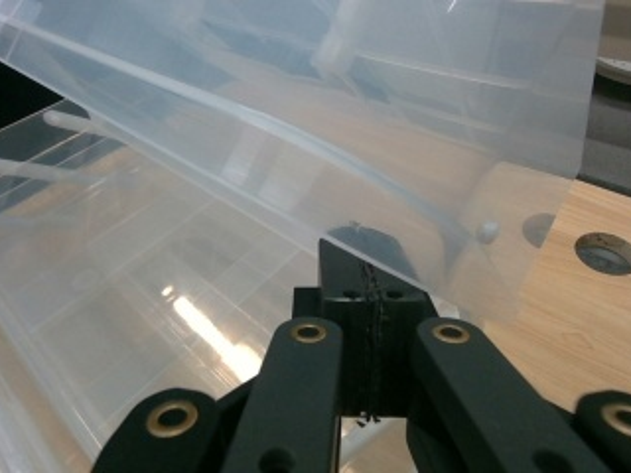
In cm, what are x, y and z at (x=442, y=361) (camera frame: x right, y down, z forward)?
(2.0, 2.0, 6.6)

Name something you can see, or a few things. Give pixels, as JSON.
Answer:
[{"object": "lid", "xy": [346, 109]}, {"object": "inner clear tray", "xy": [99, 257]}]

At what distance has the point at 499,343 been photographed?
31.6 cm

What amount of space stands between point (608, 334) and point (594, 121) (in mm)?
1440

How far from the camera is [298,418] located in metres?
0.053

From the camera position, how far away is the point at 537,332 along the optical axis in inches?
12.55

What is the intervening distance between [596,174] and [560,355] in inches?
47.56

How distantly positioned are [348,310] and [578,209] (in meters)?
0.405

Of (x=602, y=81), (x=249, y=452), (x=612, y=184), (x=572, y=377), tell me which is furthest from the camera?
(x=602, y=81)

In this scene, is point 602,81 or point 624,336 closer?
point 624,336

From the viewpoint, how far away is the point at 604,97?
1.543 meters

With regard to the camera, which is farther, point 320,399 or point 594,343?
point 594,343

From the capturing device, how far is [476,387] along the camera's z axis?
2.37 inches

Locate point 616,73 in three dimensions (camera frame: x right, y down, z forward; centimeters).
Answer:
(106.7, -57.8, 150.2)

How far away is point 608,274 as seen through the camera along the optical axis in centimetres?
34.8

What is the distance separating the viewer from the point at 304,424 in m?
0.052

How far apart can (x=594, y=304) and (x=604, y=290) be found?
0.018 m

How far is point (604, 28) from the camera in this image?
1100 mm
